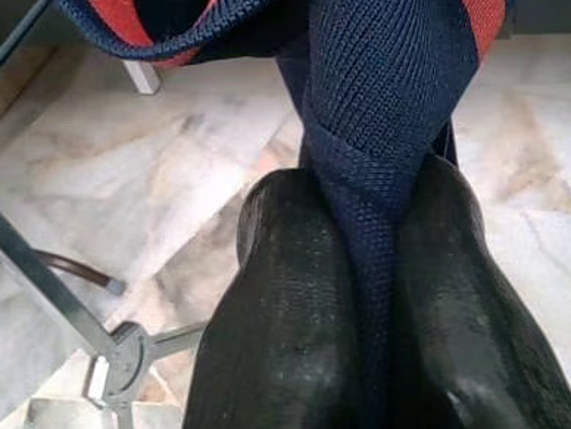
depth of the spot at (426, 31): 69 millimeters
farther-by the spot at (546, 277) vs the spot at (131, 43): 748 millimeters
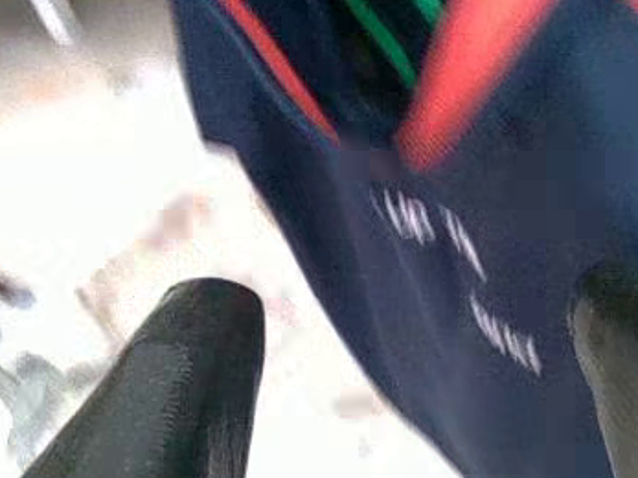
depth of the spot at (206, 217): 1019 millimeters
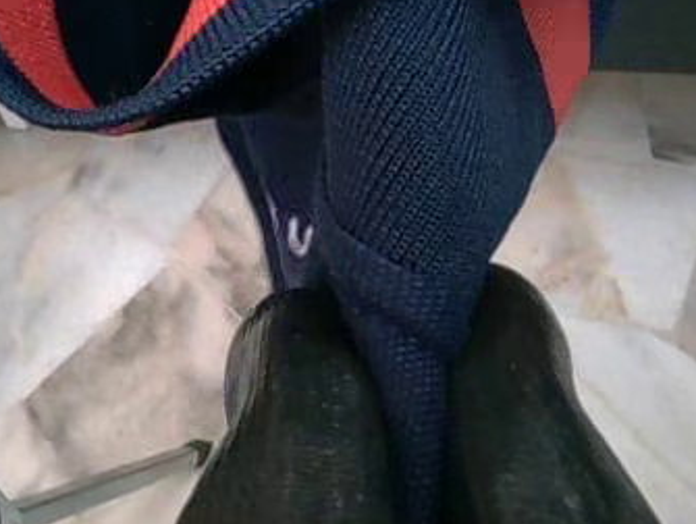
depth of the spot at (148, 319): 973 millimeters
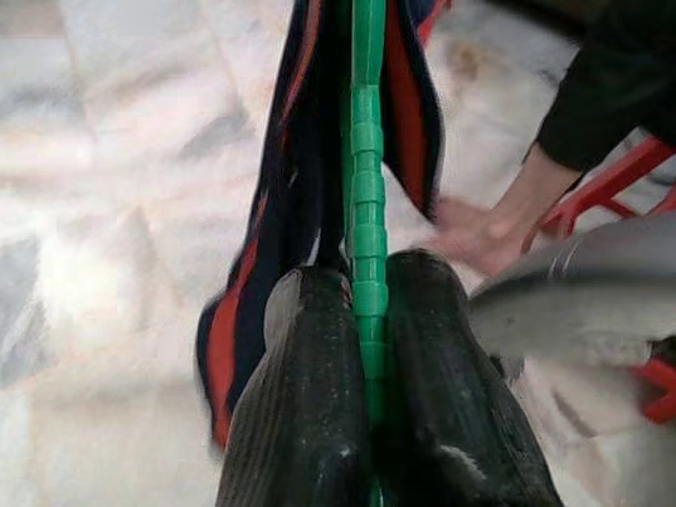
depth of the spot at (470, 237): 801 millimeters
